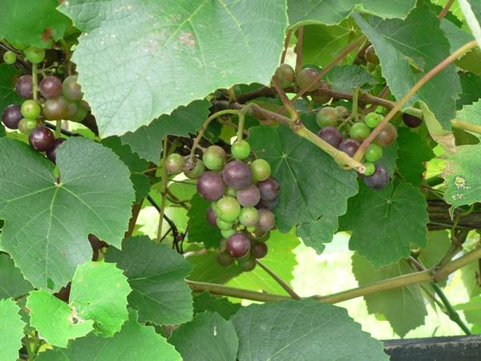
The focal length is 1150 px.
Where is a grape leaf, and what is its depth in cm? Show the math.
Pixel: (305, 184)
Edges: (274, 127), (332, 237)
Span in the image = √((332 − 274)² + (237 − 127)²) = 124 px
Physical span ≈ 7.9 cm
Depth = focal length × physical span / span in the image = 1150 × 7.9 / 124 = 73.3 cm
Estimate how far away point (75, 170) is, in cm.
67.4
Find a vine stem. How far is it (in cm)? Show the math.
Pixel: (411, 93)
Edges: (353, 157), (474, 40)
Span in the image = √((474 − 353)² + (157 − 40)²) = 168 px
Physical span ≈ 9.5 cm
Depth = focal length × physical span / span in the image = 1150 × 9.5 / 168 = 65.0 cm
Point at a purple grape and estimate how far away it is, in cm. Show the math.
Pixel: (237, 175)
Edges: (224, 168), (251, 182)
Span in the image = √((251 − 224)² + (182 − 168)²) = 30 px
Physical span ≈ 1.8 cm
Depth = focal length × physical span / span in the image = 1150 × 1.8 / 30 = 69.0 cm
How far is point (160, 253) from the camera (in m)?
0.741
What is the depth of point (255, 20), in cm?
59.7
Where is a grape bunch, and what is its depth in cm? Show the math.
Pixel: (234, 199)
Edges: (210, 146), (258, 258)
Span in the image = √((258 − 210)² + (258 − 146)²) = 122 px
Physical span ≈ 7.5 cm
Depth = focal length × physical span / span in the image = 1150 × 7.5 / 122 = 70.7 cm
